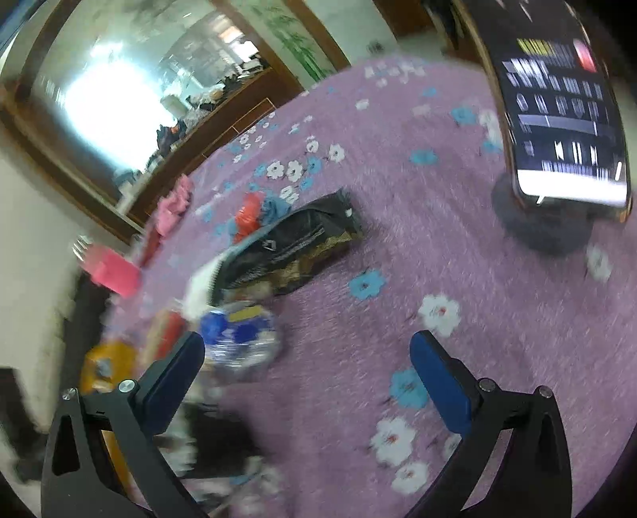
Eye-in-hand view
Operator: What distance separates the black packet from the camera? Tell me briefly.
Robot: Relative to the camera, the black packet sits at a depth of 17.7 cm.
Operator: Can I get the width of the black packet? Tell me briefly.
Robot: The black packet has a width of 5.1 cm.
